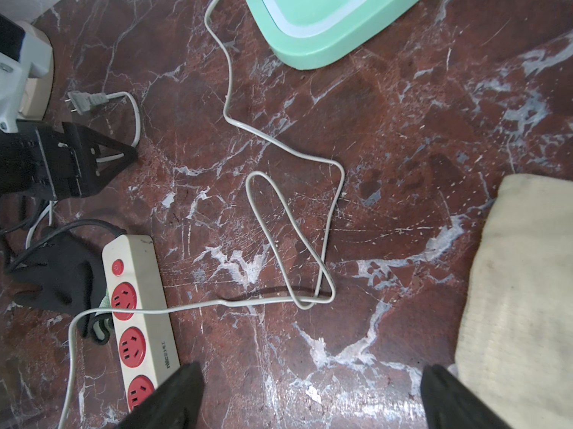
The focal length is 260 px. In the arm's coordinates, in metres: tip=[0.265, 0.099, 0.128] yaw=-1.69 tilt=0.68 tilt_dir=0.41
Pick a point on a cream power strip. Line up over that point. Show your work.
Cream power strip: pixel (145, 334)
Spot straight below the gripper: (367, 312)
Error right in the image ≈ -0.215 m
Error up in the image ≈ -0.033 m
Image right, in the arm's axes = (cos(yaw), sin(yaw)) = (cos(-1.69), sin(-1.69)) = (-0.119, -0.993)
Image up, in the arm's axes = (-sin(yaw), cos(yaw)) = (0.993, -0.119)
Move = error right × image right + error up × image up = -0.215 × (-0.119, -0.993) + (-0.033) × (0.993, -0.119) = (-0.007, 0.217) m
New position = tip + move = (0.265, 0.099) + (-0.007, 0.217) = (0.258, 0.316) m
Length of the move = √((-0.007)² + 0.217²) = 0.217 m
Already lined up (within 0.02 m)? 0.217 ≥ 0.02, so no
